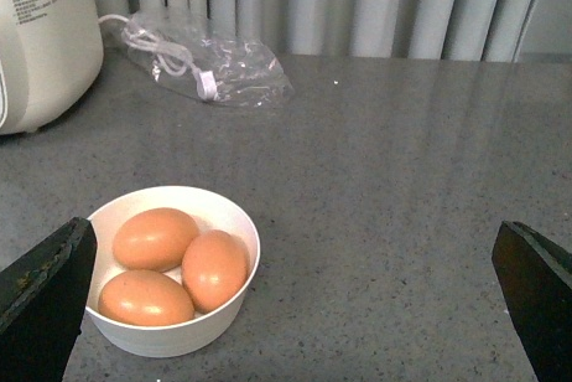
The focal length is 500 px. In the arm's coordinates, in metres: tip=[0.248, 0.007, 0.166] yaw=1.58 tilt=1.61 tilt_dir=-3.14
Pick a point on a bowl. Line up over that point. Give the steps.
Bowl: at (173, 330)
Where the gripper would land: below the image
Gap right in the image ≈ -0.048 m
Gap up in the image ≈ 0.100 m
Image right, in the arm's axes = (cos(yaw), sin(yaw)) = (cos(1.58), sin(1.58)) = (-0.009, 1.000)
Image up, in the arm's axes = (-sin(yaw), cos(yaw)) = (-1.000, -0.009)
Move = gap right · image right + gap up · image up = -0.048 · (-0.009, 1.000) + 0.100 · (-1.000, -0.009) = (-0.100, -0.049) m
New position = tip + move = (0.248, 0.007) + (-0.100, -0.049) = (0.148, -0.042) m
Distance to move = √((-0.100)² + (-0.049)²) = 0.111 m
Lined up before moving (within 0.02 m)? 0.111 ≥ 0.02, so no
